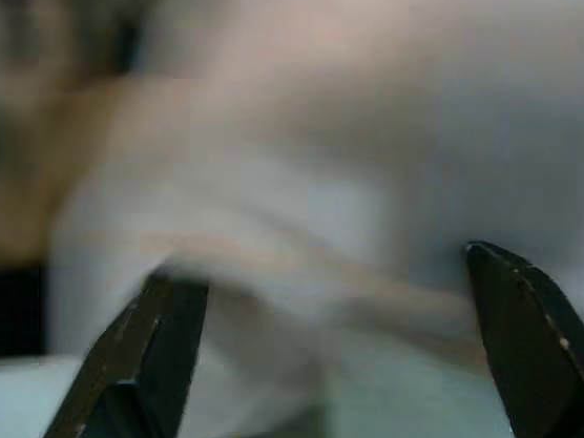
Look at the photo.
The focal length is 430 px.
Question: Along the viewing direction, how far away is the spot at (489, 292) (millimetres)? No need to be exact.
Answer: 93

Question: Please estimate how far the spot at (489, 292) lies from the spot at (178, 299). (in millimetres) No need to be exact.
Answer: 67

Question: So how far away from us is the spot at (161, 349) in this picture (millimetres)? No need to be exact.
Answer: 78

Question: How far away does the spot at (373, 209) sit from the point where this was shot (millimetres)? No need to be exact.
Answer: 105

